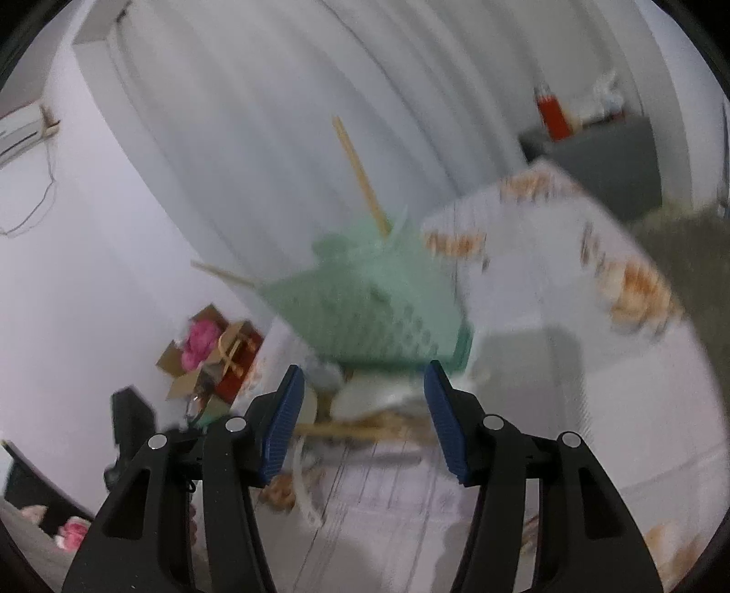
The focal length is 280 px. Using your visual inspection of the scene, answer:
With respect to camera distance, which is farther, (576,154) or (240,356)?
(240,356)

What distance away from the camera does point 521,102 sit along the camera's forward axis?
77.1 cm

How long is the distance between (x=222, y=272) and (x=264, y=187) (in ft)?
1.375

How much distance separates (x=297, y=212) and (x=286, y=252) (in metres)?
0.179

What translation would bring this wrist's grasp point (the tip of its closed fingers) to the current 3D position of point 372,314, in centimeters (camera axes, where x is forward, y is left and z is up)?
(10.3, -0.7, 2.5)

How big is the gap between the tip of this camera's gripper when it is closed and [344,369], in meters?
0.211

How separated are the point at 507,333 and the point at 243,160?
1062 millimetres

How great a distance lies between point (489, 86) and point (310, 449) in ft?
4.050

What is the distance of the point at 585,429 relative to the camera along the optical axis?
0.436 feet

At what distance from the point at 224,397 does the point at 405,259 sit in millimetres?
1228

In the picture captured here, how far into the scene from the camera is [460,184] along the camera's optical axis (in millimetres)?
886

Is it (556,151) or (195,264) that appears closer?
(556,151)

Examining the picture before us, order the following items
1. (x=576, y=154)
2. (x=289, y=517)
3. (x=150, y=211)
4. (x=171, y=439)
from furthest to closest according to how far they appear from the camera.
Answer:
(x=150, y=211) → (x=576, y=154) → (x=289, y=517) → (x=171, y=439)

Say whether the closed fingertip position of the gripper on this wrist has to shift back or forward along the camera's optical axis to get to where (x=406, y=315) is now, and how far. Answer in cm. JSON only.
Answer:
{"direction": "forward", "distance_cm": 8.6}

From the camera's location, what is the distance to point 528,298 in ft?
0.838

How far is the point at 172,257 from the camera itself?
109.6 cm

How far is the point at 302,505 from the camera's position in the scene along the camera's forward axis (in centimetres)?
21.7

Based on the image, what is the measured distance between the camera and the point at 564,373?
0.574 feet

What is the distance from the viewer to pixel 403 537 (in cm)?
15.1

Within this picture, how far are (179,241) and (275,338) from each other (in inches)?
34.95

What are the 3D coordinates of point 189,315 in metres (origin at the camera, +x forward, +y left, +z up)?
(1.309, 0.935, -0.083)

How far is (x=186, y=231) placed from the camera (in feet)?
3.358

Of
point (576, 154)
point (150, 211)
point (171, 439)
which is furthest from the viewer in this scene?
point (150, 211)

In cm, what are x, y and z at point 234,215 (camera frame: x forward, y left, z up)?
(105.1, 53.3, 35.5)

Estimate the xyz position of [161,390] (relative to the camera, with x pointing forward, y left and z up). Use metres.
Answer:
(1.175, 1.086, -0.487)

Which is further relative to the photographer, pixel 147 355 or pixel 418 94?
pixel 147 355

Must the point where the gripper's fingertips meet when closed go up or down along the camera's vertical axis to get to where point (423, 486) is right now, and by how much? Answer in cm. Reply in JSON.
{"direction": "down", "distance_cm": 10.8}
